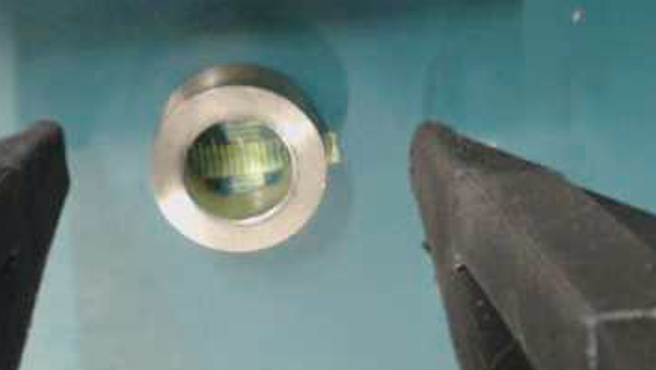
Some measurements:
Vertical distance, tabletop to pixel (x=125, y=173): 0.000 meters
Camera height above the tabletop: 0.165 meters
